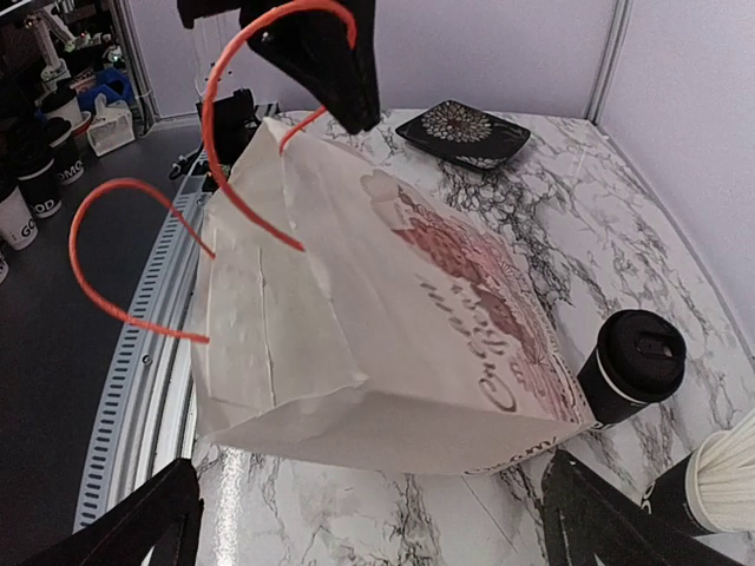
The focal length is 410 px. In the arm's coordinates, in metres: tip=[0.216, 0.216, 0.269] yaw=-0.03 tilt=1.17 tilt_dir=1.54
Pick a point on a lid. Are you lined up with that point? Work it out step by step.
Lid: pixel (643, 350)
Where the gripper would land if lowered vertically: (366, 548)
Error right in the image ≈ 0.225 m
Error up in the image ≈ 0.115 m
Image right, in the arm's axes = (cos(yaw), sin(yaw)) = (cos(-0.03), sin(-0.03)) = (1.000, -0.030)
Image up, in the arm's axes = (-sin(yaw), cos(yaw)) = (0.030, 1.000)
Move = error right × image right + error up × image up = 0.225 × (1.000, -0.030) + 0.115 × (0.030, 1.000) = (0.228, 0.108) m
New position = tip + move = (0.216, 0.216) + (0.228, 0.108) = (0.444, 0.324) m
Length of the move = √(0.228² + 0.108²) = 0.252 m
Lined up (within 0.02 m)? 0.252 ≥ 0.02, so no
